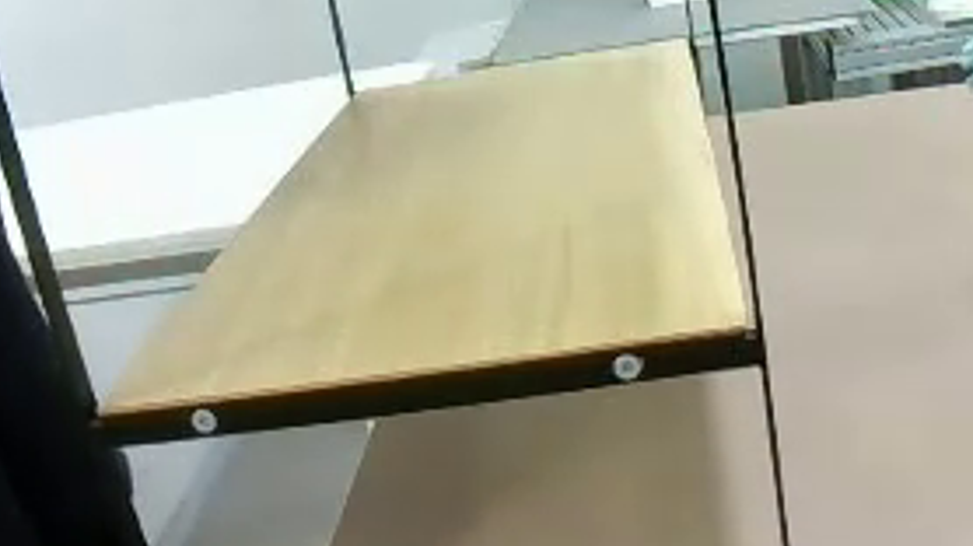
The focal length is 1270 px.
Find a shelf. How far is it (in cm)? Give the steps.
Location: (463, 211)
Opposite edges: (208, 272), (724, 200)
Size in pixels = sqrt((724 - 208)^2 + (272 - 200)^2) = 521 px
Real size: about 19.1 cm
Depth = focal length * real size / size in pixels = 1270 * 19.1 / 521 = 46.6 cm
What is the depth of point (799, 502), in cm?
54.0
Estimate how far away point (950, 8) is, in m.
2.02
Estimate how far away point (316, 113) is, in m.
1.46
